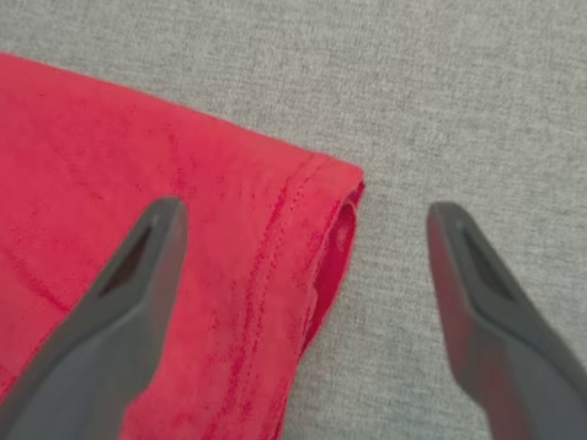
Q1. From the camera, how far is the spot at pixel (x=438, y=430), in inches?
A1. 7.0 in

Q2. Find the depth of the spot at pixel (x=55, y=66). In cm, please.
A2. 21.1 cm

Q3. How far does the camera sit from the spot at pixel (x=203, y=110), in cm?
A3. 20.2 cm

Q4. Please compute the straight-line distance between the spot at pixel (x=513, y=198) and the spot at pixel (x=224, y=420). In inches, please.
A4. 4.2 in

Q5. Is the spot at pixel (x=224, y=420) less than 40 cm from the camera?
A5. yes

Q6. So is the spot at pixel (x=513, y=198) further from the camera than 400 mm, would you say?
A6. no

